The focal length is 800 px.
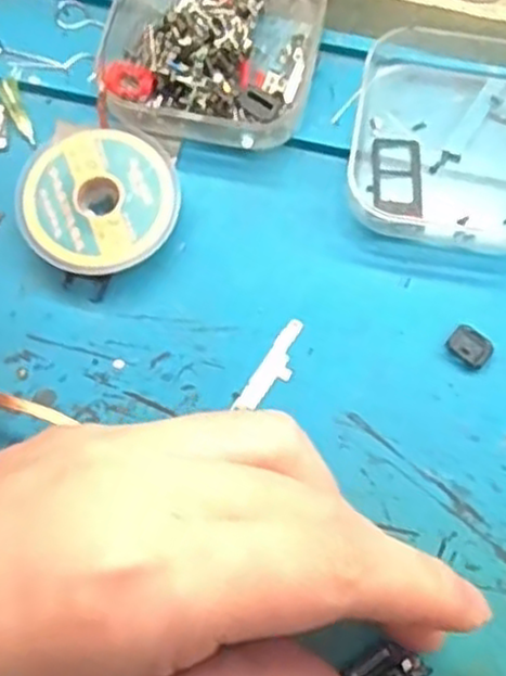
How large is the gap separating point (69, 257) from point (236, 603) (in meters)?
0.118

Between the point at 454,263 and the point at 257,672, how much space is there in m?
0.125

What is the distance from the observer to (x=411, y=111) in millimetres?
243

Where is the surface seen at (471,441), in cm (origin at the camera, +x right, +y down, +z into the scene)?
(6.1, 2.9, 21.9)

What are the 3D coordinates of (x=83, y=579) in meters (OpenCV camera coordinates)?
(-0.029, 0.042, 0.140)

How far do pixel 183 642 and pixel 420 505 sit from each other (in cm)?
9.3

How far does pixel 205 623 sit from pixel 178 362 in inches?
3.84

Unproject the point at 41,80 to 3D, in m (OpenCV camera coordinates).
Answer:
(-0.065, -0.080, 0.252)

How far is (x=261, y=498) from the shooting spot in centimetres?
16.4

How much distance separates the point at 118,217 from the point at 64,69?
0.060m

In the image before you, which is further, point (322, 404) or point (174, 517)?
point (322, 404)

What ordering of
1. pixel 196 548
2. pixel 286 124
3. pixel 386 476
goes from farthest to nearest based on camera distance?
pixel 286 124
pixel 386 476
pixel 196 548

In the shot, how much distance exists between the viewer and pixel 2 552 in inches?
5.87

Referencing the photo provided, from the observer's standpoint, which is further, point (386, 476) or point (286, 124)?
point (286, 124)

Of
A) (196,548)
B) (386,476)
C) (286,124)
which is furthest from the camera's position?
(286,124)

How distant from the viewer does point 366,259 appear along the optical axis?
23.5 cm

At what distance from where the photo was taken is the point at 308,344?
229mm

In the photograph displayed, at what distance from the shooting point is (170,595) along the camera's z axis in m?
0.141

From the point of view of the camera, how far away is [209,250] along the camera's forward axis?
0.787 ft

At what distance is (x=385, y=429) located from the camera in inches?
8.70

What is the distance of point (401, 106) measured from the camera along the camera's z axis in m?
0.243

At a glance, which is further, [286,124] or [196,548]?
[286,124]

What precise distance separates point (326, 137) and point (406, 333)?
0.215 ft
